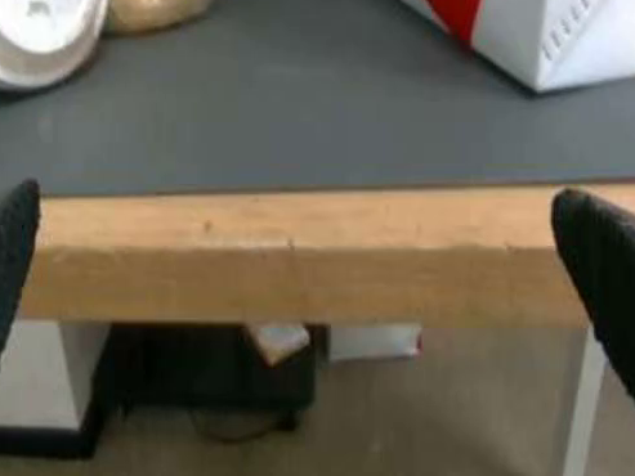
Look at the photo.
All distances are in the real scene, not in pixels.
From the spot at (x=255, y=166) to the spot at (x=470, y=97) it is 0.09 meters.
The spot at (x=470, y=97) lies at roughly 0.26 meters from the camera.
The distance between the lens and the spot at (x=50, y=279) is 0.19 meters.
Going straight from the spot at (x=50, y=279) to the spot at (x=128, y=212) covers 0.03 meters.
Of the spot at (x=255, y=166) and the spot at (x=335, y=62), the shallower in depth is the spot at (x=255, y=166).
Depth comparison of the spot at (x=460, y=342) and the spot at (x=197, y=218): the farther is the spot at (x=460, y=342).
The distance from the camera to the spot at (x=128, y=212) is 0.20 meters.
